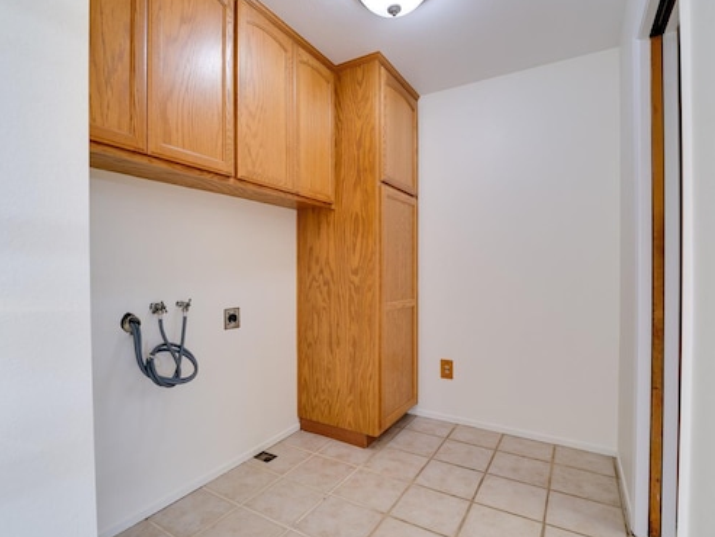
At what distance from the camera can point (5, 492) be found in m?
0.52

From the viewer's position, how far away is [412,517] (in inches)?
57.7

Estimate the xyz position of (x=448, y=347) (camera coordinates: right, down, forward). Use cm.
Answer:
(62, 55, 244)

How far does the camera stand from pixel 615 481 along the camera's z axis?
1.78 m

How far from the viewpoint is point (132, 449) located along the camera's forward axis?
1362 mm

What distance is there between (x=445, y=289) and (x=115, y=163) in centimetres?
201

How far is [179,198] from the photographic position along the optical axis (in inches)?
61.1

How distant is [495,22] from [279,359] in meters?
2.18

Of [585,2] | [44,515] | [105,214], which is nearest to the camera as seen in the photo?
[44,515]

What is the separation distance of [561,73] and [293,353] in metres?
2.37

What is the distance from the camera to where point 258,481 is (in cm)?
167

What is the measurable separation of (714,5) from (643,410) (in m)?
1.30

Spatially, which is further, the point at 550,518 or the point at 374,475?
the point at 374,475

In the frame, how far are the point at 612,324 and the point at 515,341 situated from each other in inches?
20.0

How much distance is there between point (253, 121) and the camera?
1.57 meters

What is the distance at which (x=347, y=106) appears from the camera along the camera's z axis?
211 centimetres

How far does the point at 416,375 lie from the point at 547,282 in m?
1.05

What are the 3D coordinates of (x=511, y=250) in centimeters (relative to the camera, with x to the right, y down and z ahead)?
(96, -11, 227)

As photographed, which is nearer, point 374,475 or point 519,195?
point 374,475

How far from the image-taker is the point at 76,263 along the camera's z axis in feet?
2.02

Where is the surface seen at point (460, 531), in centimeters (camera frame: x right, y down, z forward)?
(40, 106, 140)

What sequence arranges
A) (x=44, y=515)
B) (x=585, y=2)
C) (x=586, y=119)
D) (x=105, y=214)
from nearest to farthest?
(x=44, y=515), (x=105, y=214), (x=585, y=2), (x=586, y=119)

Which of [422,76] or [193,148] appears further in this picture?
[422,76]
